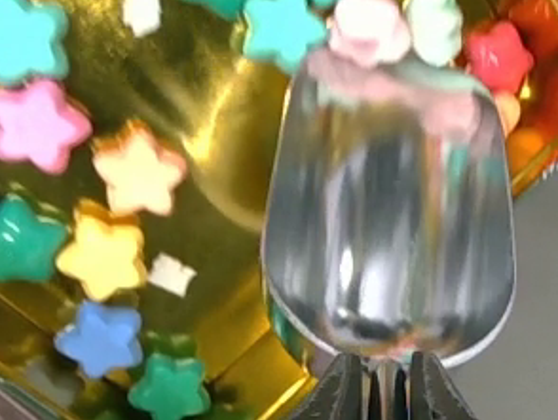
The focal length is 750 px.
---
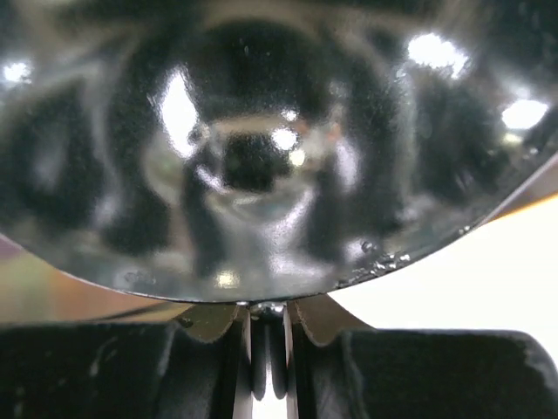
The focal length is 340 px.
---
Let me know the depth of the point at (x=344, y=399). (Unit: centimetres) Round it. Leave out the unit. 4
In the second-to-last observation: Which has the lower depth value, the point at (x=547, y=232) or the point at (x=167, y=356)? point at (x=167, y=356)
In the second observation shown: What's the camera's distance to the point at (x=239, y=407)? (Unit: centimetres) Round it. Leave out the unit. 7
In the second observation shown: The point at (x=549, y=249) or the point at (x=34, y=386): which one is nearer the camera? point at (x=34, y=386)
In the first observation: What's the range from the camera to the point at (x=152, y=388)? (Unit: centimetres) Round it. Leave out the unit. 22
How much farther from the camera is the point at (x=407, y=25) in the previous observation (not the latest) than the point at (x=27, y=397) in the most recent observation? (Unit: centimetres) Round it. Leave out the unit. 18
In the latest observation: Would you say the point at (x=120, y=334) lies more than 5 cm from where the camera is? no
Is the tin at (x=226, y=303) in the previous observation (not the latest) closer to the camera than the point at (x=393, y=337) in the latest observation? no
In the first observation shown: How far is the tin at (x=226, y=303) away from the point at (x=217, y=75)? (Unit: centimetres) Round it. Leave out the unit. 7
